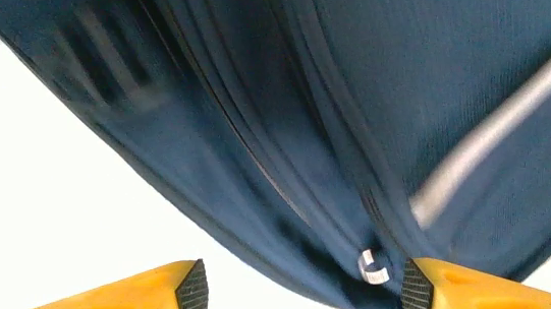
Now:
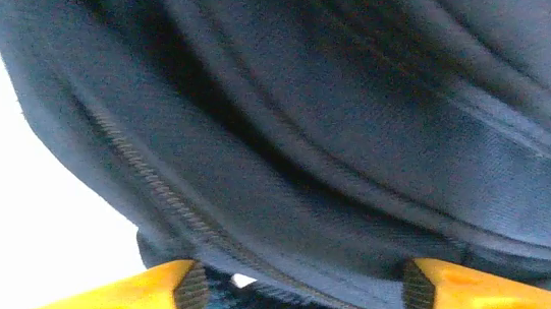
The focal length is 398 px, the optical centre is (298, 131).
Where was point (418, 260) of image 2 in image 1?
on the gripper
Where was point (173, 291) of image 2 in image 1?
on the gripper
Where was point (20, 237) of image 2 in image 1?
out of view
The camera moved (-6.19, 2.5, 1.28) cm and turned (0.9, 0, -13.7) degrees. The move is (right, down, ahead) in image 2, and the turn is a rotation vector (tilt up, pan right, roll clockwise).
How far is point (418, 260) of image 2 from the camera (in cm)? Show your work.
In image 1: it moves with the camera, so can't triangulate
Depth ~ 8.7 cm
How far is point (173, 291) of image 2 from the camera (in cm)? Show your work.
In image 1: it moves with the camera, so can't triangulate
Depth ~ 7.4 cm
